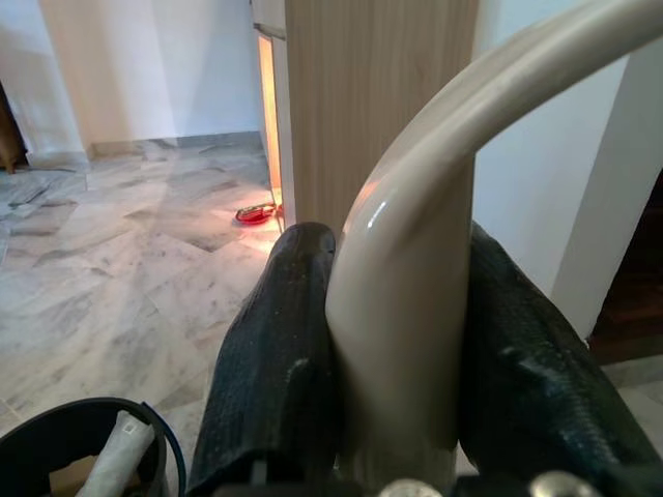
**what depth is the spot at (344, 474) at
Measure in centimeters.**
6.4 cm

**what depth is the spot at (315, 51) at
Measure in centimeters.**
92.2 cm

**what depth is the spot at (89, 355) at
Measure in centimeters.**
115.1 cm

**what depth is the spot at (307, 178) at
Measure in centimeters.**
107.2 cm

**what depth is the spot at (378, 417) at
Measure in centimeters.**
6.3 cm

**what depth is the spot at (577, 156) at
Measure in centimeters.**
75.9 cm

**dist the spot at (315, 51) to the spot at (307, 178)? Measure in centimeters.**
29.9 cm

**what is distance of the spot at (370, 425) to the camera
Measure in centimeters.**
6.3 cm

